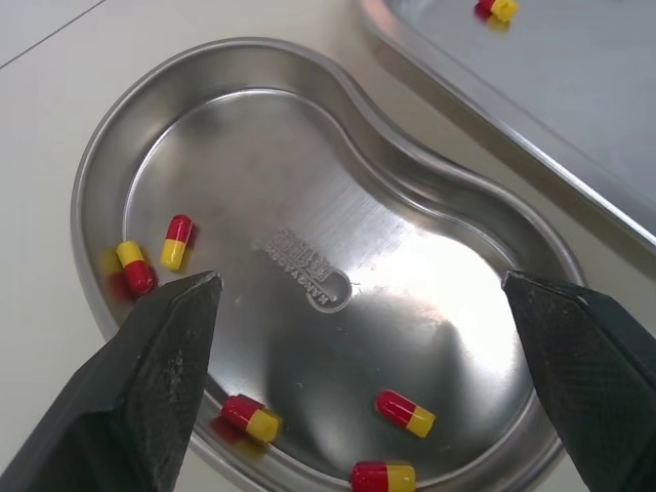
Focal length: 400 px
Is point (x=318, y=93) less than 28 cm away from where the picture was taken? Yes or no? Yes.
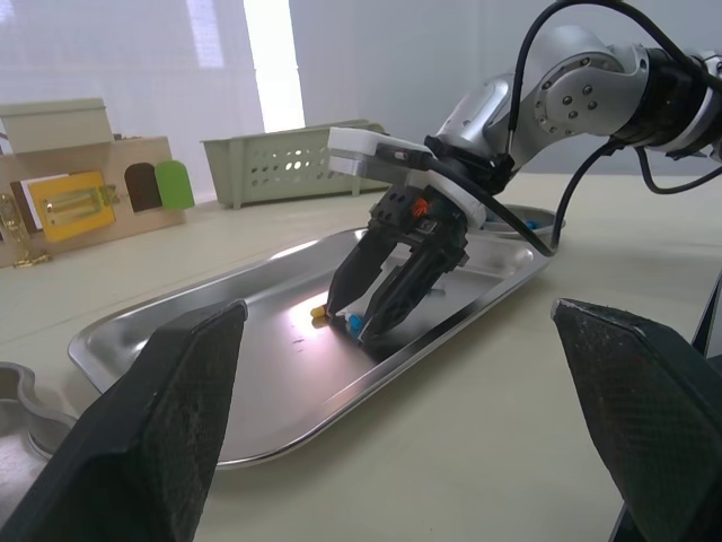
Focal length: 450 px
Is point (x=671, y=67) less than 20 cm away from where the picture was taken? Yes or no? No.
